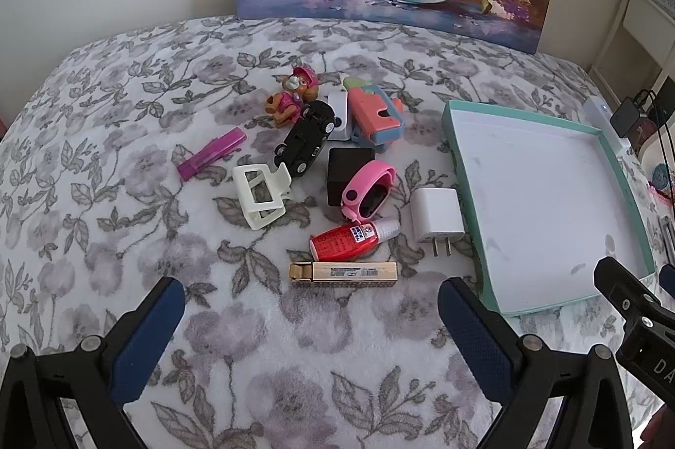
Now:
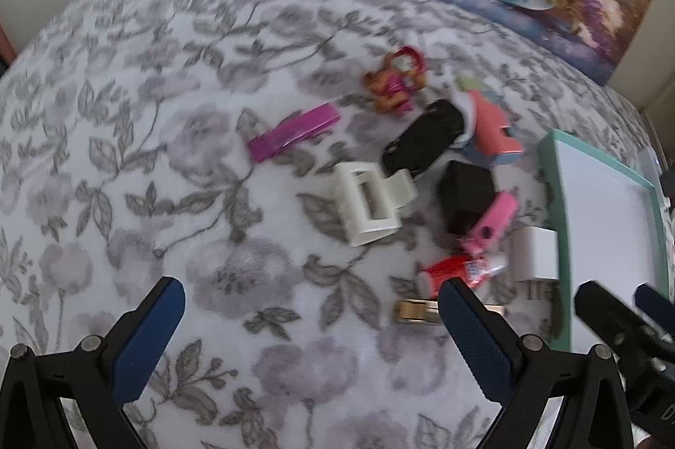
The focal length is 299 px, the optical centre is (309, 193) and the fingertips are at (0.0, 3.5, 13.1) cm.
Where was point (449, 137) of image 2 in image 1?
[321, 128]
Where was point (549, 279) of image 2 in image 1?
[450, 233]
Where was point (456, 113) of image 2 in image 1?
[326, 108]
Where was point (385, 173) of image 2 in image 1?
[275, 169]
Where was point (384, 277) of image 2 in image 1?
[282, 250]
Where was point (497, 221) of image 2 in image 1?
[361, 184]
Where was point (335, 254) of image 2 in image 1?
[241, 237]
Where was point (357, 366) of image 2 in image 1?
[264, 325]
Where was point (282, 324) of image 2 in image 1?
[203, 295]
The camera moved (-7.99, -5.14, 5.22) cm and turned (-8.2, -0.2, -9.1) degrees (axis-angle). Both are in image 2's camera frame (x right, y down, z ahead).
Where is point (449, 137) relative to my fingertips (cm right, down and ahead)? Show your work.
Same point in image 1: (321, 128)
Lens distortion: too large to triangulate
Depth by eye: about 19.8 cm
Right of the camera: about 10.2 cm
Down from the camera: about -4.1 cm
Offset = (right, down, depth) - fingertips = (10.2, -4.1, 19.8) - (0.0, 3.5, 13.1) = (10.2, -7.6, 6.7) cm
If I closed now, would that point be between the fingertips? no
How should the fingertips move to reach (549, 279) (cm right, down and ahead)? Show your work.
Same point in image 1: (450, 233)
Lens distortion: too large to triangulate
Depth by eye: about 17.9 cm
Right of the camera: about 19.7 cm
Down from the camera: about 7.0 cm
Offset = (right, down, depth) - fingertips = (19.7, 7.0, 17.9) - (0.0, 3.5, 13.1) = (19.7, 3.5, 4.8) cm
If I closed now, would that point be between the fingertips? no
